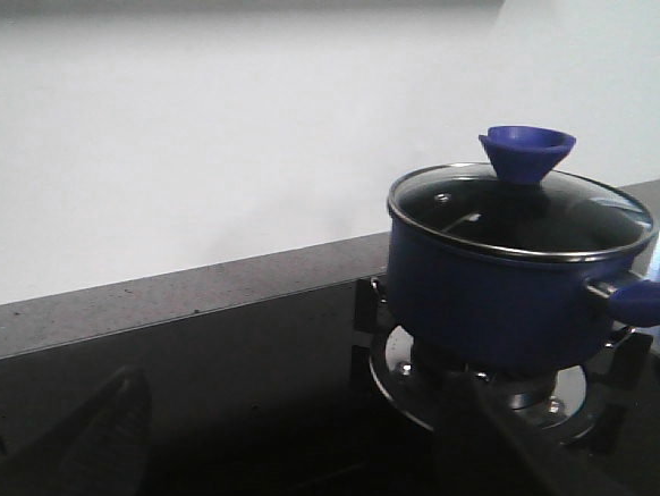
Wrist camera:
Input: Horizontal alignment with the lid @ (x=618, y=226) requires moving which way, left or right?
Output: Confirmed: right.
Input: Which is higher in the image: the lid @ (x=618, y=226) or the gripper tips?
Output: In the image, the lid @ (x=618, y=226) appears higher than the gripper tips.
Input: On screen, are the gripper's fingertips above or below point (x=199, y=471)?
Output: The gripper's fingertips appear above point (x=199, y=471) in the picture.
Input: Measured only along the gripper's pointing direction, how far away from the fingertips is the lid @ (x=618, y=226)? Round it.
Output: Around 9in to go.
